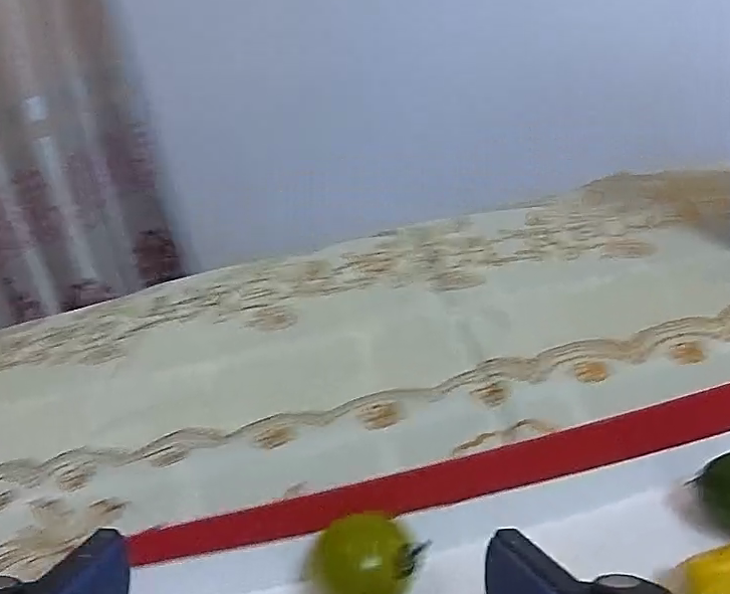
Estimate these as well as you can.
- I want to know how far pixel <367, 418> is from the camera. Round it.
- 35 cm
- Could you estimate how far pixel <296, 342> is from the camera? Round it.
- 44 cm
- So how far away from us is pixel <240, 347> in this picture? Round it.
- 45 cm
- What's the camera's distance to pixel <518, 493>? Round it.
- 26 cm
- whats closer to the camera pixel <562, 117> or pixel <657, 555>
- Pixel <657, 555>
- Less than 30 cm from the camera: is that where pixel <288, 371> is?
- No
